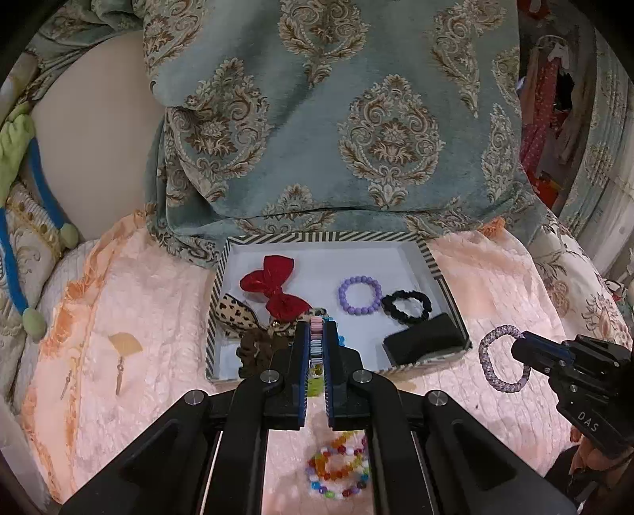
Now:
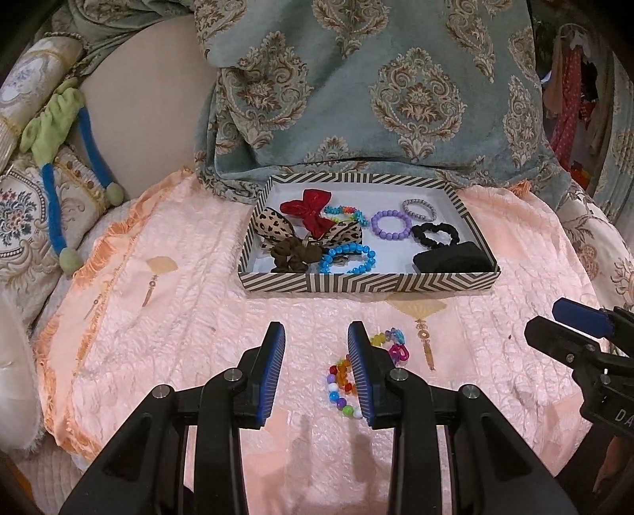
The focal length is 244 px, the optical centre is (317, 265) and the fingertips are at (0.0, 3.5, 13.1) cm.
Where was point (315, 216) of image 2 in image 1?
[278, 294]
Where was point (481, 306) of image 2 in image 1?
[450, 380]
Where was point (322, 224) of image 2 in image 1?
[286, 302]
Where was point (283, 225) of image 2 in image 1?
[245, 314]
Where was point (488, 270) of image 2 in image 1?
[460, 348]
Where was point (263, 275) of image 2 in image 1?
[232, 381]
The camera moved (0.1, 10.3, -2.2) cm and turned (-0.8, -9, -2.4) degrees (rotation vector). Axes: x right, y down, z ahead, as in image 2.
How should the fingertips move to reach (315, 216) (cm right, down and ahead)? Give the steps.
In image 1: (278, 294)
Lens distortion: small
Corrected for the turn = (278, 294) rotated by (0.8, 9, 2.4) degrees = (316, 289)
Shift in y = 289 - 216 = 73 px
Pixels from centre = 289 - 265 = 24 px
Depth = (focal length · move down - pixels from centre · move ahead) / shift = (244 · 10.3 - 24 · (-2.2)) / 73 = (2513.2 - (-52.8)) / 73 = 2566 / 73 = 35.2 cm
Right of the camera ≈ -0.3 cm
Down from the camera ≈ -7.2 cm
From the fingertips = (right, down, depth) - fingertips = (-0.3, -7.2, 35.2) - (0.0, 3.5, 13.1) = (-0.3, -10.7, 22.1) cm
Between the fingers? no
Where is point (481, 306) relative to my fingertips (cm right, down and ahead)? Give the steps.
In image 1: (450, 380)
Lens distortion: too large to triangulate
Depth ≈ 25.1 cm
Right of the camera ≈ 20.4 cm
Down from the camera ≈ 5.1 cm
From the fingertips = (right, down, depth) - fingertips = (20.4, 5.1, 25.1) - (0.0, 3.5, 13.1) = (20.4, 1.6, 12.0) cm
Between the fingers? no
